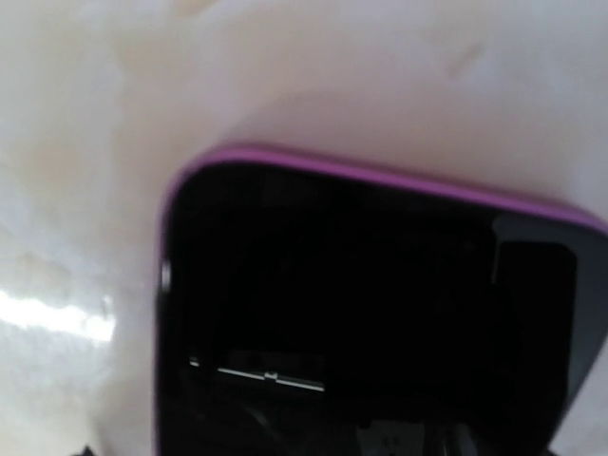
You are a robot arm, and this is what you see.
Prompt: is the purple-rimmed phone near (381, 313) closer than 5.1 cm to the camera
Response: No

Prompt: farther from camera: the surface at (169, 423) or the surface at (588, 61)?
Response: The surface at (169, 423)

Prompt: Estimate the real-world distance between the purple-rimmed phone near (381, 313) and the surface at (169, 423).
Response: 4.7 cm

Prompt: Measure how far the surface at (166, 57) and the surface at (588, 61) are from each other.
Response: 6.4 cm

